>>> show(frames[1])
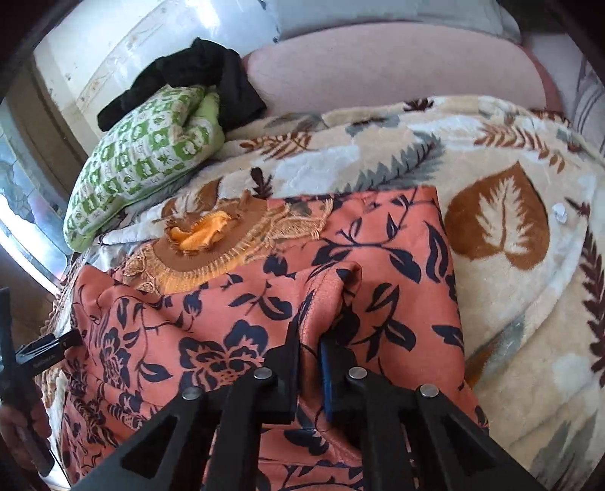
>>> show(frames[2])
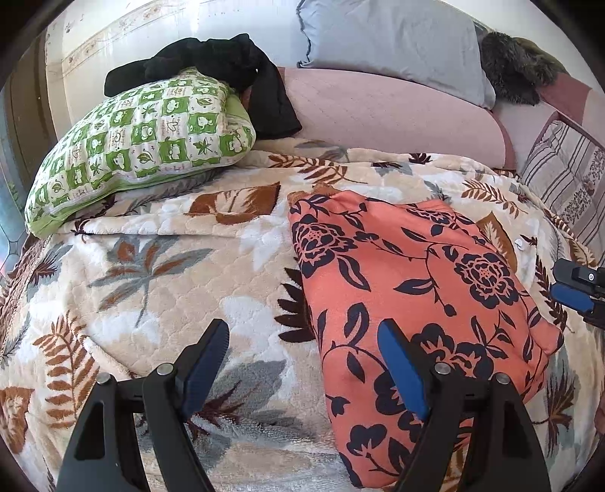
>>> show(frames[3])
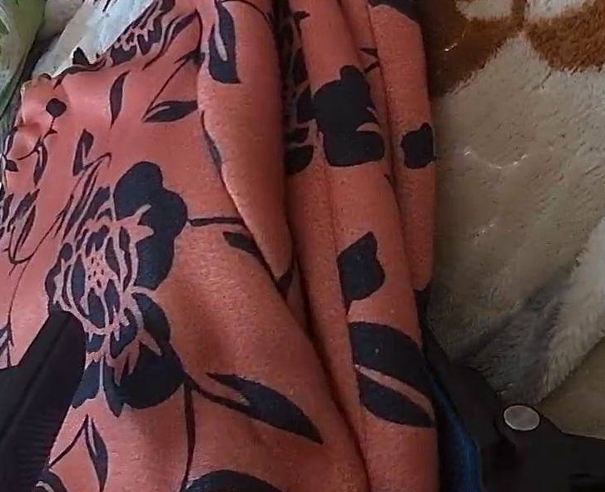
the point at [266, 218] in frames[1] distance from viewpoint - 22.4 cm
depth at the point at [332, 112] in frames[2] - 39.1 cm
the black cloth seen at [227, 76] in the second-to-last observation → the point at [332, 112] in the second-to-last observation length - 23.8 cm
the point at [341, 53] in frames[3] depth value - 11.7 cm
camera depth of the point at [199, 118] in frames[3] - 11.6 cm
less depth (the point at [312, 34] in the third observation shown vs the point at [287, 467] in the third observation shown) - the point at [287, 467] in the third observation shown
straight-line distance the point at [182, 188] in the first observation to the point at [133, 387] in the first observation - 35.0 cm
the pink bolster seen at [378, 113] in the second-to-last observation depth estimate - 39.5 cm
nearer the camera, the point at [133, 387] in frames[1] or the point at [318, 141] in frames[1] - the point at [133, 387] in frames[1]
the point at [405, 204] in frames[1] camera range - 15.7 cm
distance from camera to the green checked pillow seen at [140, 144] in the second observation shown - 25.1 cm
